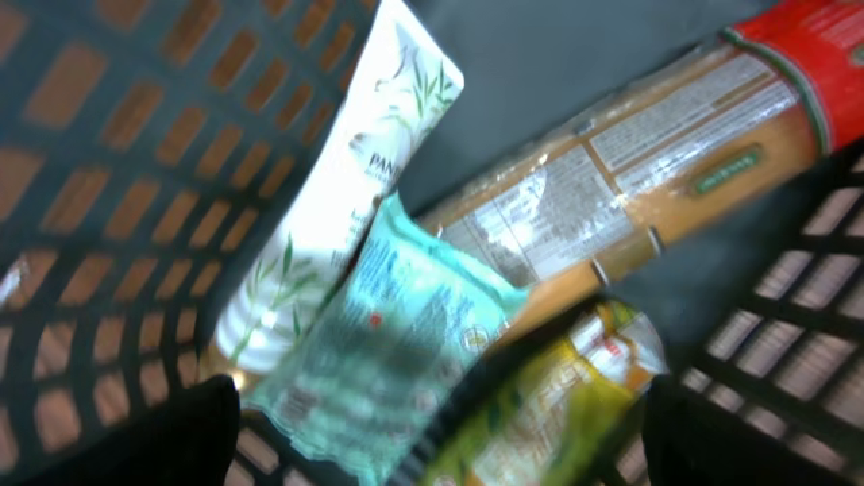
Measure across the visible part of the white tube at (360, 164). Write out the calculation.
Physical size ~ 18.6 cm
Endpoints: (254, 372), (427, 34)
Size in the image = sqrt((427 - 254)**2 + (372 - 34)**2) = 380 px
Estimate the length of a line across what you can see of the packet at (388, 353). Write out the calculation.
Physical size ~ 7.1 cm
Endpoints: (325, 307), (447, 397)
Size in the image = sqrt((447 - 325)**2 + (397 - 307)**2) = 152 px
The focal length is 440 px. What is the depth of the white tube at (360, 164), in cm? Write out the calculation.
Depth = focal length * physical size / size in the image = 440 * 18.6 / 380 = 21.5 cm
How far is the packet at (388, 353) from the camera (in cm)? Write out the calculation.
Depth = focal length * physical size / size in the image = 440 * 7.1 / 152 = 20.6 cm
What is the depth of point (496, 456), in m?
0.200
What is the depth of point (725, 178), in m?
0.192
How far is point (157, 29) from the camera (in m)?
0.139
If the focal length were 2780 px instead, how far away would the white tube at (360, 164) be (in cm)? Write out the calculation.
Depth = focal length * physical size / size in the image = 2780 * 18.6 / 380 = 136.1 cm
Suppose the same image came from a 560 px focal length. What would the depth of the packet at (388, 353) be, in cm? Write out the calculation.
Depth = focal length * physical size / size in the image = 560 * 7.1 / 152 = 26.2 cm
